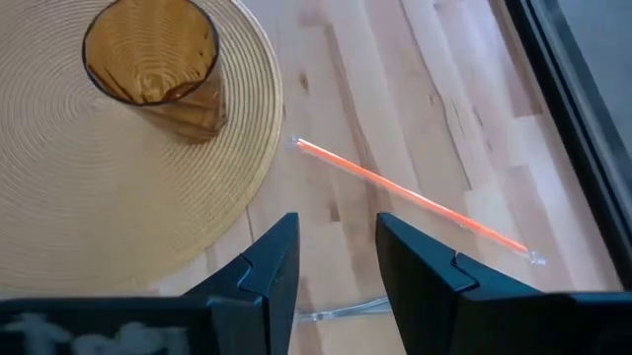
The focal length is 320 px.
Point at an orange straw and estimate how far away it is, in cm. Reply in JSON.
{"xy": [303, 144], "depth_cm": 32.7}
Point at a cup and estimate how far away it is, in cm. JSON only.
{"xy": [152, 63], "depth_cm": 27.7}
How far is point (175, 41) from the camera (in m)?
0.264
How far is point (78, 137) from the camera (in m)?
0.306
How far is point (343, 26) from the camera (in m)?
0.369
